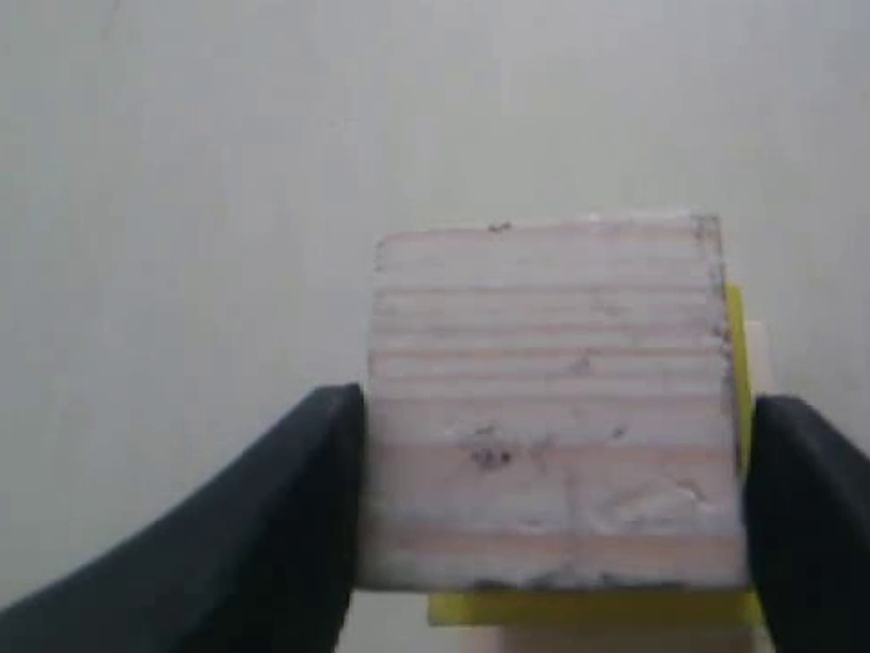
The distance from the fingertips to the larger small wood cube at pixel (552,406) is 1.0 centimeters.
